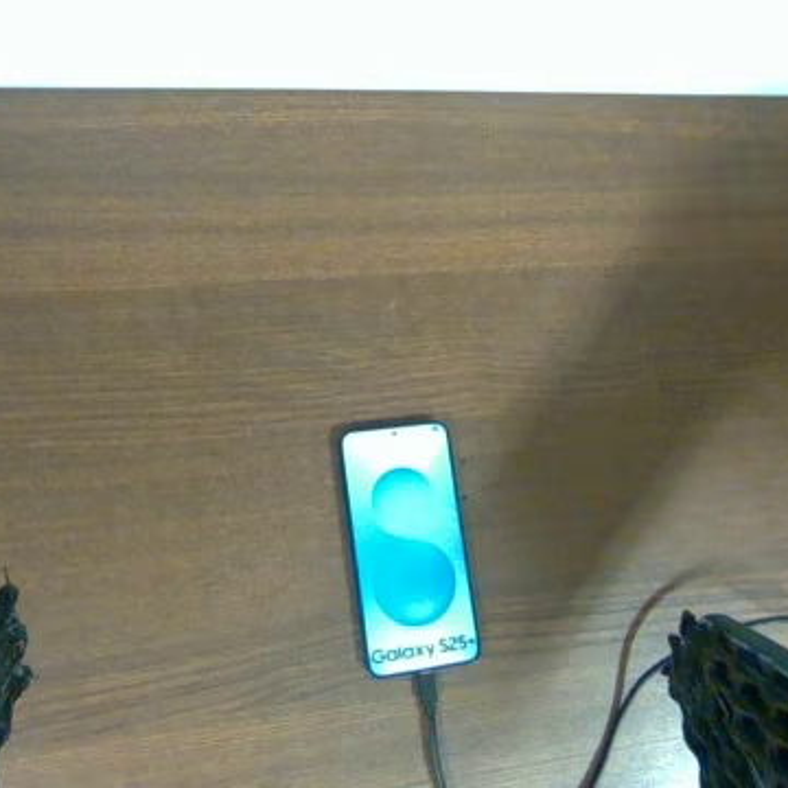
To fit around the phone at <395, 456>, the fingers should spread 7 centimeters.
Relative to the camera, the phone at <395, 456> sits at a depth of 48 centimeters.
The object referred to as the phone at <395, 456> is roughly 16 centimeters long.
